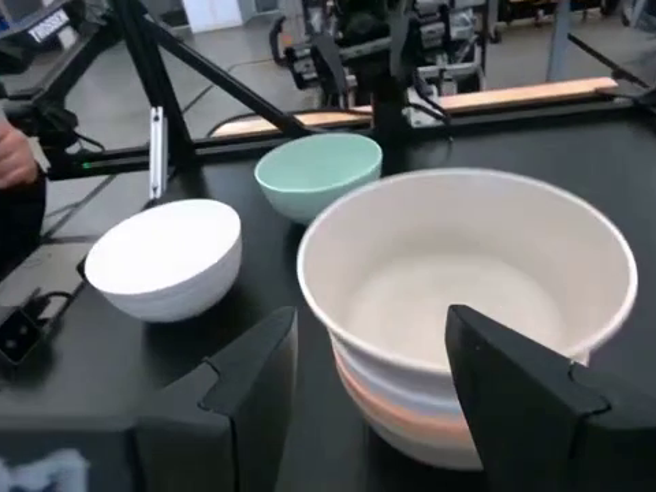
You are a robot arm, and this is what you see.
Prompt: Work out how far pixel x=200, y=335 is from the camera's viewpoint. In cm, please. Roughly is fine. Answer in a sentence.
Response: The camera is separated from pixel x=200, y=335 by 43cm.

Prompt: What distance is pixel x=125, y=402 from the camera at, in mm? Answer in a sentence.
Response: Pixel x=125, y=402 sits 376mm from the camera.

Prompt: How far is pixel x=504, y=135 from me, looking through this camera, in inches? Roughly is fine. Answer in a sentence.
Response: Measured from the camera, pixel x=504, y=135 is 26in away.

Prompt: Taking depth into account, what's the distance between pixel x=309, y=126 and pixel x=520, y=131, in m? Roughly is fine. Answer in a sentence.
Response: A straight line from pixel x=309, y=126 to pixel x=520, y=131 would be 0.33m long.

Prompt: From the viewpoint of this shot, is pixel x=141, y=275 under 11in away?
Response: nope

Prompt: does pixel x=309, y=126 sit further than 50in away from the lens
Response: nope

